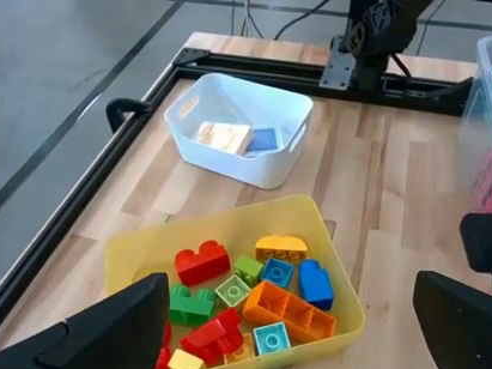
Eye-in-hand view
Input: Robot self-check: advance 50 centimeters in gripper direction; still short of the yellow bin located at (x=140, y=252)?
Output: No
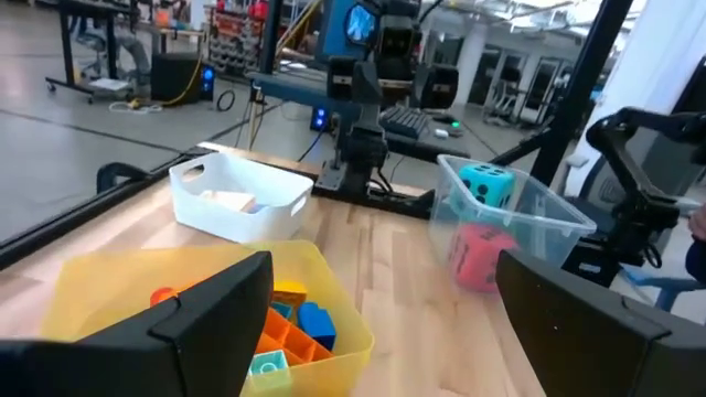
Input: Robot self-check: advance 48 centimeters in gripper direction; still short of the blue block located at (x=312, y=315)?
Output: No
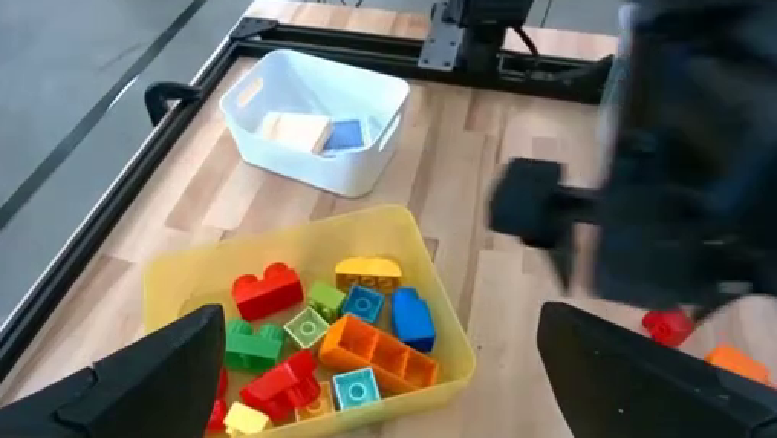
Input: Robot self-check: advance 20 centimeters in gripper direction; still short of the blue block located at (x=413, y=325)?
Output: Yes
